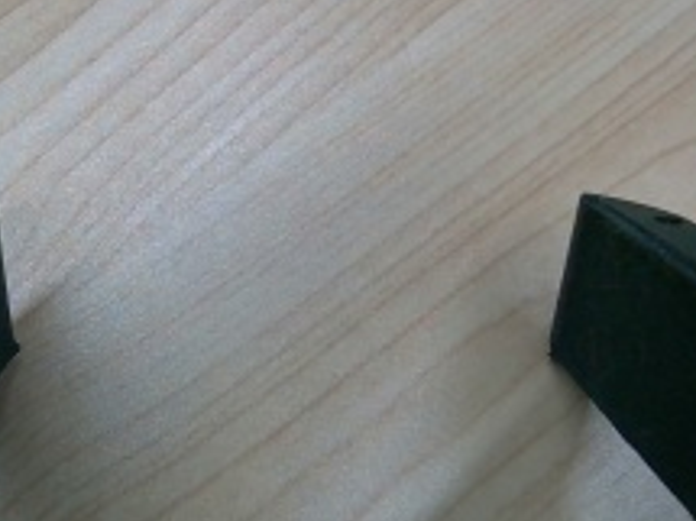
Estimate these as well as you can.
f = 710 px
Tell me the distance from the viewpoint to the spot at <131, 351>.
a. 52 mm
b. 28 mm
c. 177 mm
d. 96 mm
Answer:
d
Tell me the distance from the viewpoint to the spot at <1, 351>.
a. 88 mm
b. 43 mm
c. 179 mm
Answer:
a
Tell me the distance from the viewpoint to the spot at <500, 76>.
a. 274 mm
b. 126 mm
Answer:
b
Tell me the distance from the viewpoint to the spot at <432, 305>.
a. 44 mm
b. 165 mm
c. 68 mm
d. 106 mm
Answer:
d
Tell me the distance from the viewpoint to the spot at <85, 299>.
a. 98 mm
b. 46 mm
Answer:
a
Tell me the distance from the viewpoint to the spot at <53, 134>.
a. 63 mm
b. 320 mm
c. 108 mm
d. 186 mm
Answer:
c
